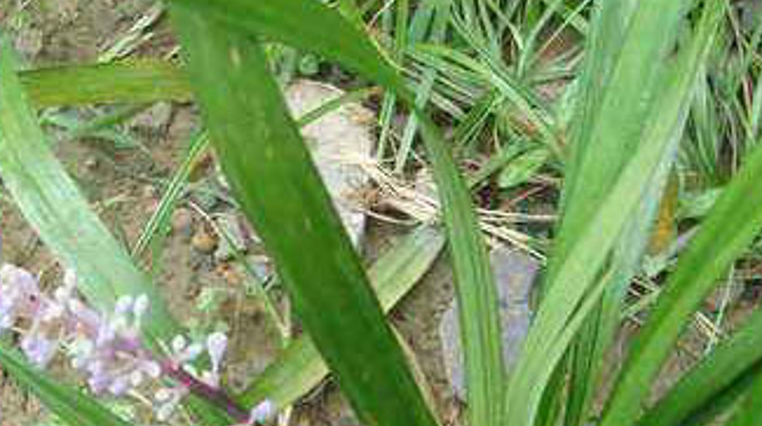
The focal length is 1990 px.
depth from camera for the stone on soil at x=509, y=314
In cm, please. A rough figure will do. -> 51 cm
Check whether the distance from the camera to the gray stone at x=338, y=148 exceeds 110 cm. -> No
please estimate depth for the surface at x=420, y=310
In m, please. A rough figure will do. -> 0.51 m
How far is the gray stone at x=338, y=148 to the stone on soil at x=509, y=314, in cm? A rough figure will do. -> 7 cm
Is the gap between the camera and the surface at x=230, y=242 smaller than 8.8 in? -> No
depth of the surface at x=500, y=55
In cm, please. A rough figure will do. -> 53 cm
